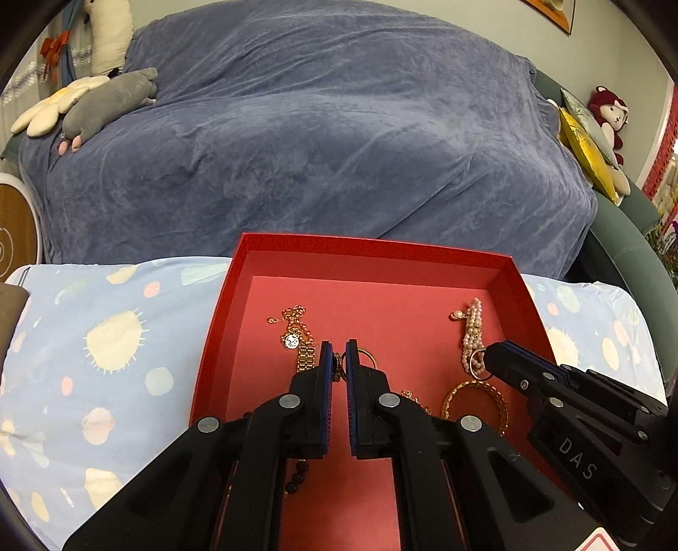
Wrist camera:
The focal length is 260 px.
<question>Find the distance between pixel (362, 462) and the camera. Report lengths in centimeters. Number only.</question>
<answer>14.1</answer>
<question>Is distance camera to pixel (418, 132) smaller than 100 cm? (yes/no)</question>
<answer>Yes</answer>
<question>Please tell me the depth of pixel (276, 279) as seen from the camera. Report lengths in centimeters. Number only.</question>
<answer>22.2</answer>
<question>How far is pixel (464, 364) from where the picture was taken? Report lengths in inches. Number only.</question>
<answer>7.4</answer>
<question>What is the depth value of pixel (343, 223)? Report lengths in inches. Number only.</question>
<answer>24.9</answer>
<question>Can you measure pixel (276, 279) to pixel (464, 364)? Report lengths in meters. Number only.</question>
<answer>0.173</answer>
